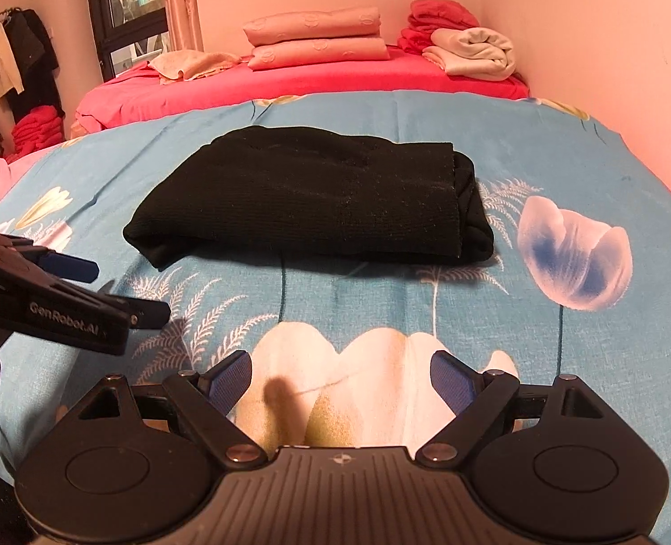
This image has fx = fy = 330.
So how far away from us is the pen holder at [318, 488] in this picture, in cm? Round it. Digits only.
no pen holder visible
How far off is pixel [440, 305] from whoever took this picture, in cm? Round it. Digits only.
19
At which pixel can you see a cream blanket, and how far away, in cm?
[476, 52], 83cm
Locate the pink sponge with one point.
no pink sponge in view
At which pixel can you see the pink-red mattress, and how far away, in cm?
[311, 79], 97cm
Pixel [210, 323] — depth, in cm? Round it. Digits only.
20
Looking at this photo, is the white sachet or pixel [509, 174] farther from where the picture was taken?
white sachet not found
